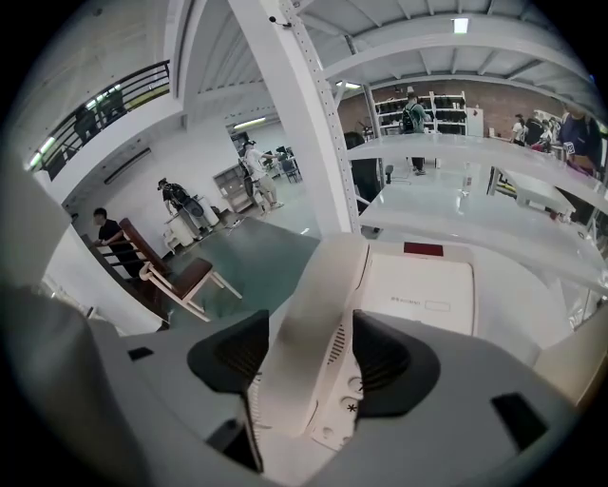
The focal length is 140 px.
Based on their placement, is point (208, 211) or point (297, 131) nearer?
point (297, 131)

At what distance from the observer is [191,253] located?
2466 millimetres

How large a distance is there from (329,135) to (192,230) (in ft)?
11.680

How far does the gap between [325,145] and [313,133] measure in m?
0.087

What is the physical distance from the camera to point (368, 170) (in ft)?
3.863

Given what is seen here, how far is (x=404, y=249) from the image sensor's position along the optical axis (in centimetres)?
13.0

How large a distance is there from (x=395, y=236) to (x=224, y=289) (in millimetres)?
1672

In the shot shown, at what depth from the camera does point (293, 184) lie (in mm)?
4732

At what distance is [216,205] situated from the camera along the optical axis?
3534 mm

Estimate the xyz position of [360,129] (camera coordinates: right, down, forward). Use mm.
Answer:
(1966, -4077, 4274)

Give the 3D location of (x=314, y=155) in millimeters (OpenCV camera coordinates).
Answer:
(44, -458, 696)

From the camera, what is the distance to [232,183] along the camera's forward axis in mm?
3644

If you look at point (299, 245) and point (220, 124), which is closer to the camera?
point (299, 245)

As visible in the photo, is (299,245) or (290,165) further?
(290,165)

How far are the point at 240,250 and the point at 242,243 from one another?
0.530 ft

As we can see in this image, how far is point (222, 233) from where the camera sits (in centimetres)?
261.9

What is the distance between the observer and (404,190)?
97.8 cm

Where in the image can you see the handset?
(309, 313)
